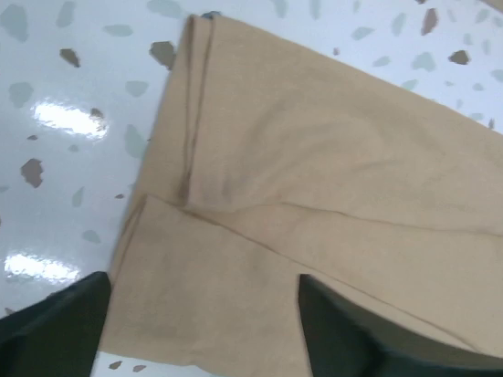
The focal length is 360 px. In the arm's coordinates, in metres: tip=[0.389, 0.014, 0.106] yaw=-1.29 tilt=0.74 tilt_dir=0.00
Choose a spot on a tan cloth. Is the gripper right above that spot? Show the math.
Tan cloth: at (290, 164)
Where the gripper would land: (174, 239)
Offset right in the picture: about 0.084 m
Offset up in the picture: about 0.051 m
Picture right, in the arm's axes = (cos(yaw), sin(yaw)) = (cos(-1.29), sin(-1.29)) = (0.277, -0.961)
Picture up, in the arm's axes = (-sin(yaw), cos(yaw)) = (0.961, 0.277)
Move = offset right * picture right + offset up * picture up = 0.084 * (0.277, -0.961) + 0.051 * (0.961, 0.277) = (0.072, -0.067) m
Target = tip + move = (0.389, 0.014) + (0.072, -0.067) = (0.461, -0.053) m
Length of the move = sqrt(0.072^2 + (-0.067)^2) = 0.098 m
Lined up (within 0.02 m)? 0.098 >= 0.02, so no
